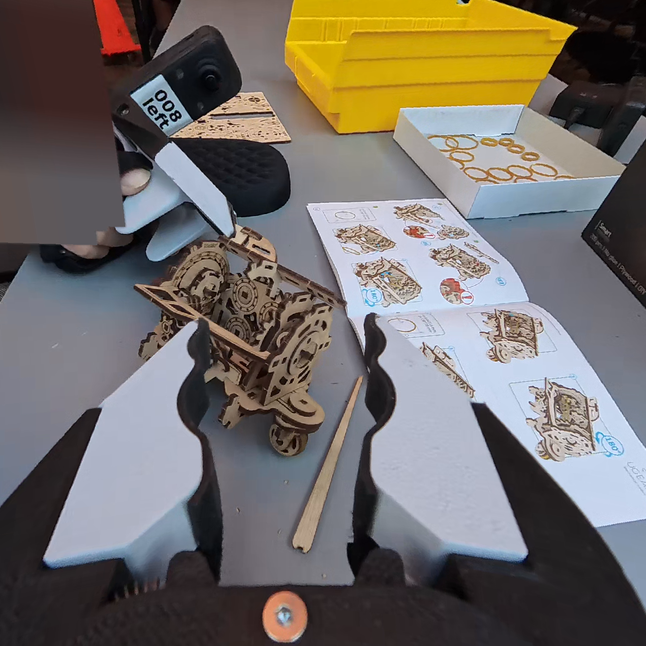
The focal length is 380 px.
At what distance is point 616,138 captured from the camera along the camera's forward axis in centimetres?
49.1

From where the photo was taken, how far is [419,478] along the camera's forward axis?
0.073 meters

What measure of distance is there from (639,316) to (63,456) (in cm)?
37.1

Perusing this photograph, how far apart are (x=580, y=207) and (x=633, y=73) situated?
2358 millimetres

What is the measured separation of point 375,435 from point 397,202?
34.3 cm

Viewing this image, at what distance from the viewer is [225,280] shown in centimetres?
20.1

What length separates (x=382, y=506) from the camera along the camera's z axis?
68 millimetres

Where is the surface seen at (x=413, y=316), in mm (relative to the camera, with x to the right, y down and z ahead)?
(61, -3, 274)

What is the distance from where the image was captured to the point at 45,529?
0.058 m

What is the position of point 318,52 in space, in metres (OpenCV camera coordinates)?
(-0.011, -0.392, 0.592)

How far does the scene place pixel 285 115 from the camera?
52.8 centimetres

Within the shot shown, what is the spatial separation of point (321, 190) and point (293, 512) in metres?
0.313

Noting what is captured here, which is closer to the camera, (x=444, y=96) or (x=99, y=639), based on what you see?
(x=99, y=639)

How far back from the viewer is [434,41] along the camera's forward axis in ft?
1.476

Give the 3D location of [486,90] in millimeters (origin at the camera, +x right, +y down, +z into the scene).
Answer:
(198, -285, 517)

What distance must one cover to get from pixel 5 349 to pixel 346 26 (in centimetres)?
61.2

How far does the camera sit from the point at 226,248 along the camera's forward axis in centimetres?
20.7

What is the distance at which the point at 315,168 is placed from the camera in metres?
0.428

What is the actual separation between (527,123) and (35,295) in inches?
22.45
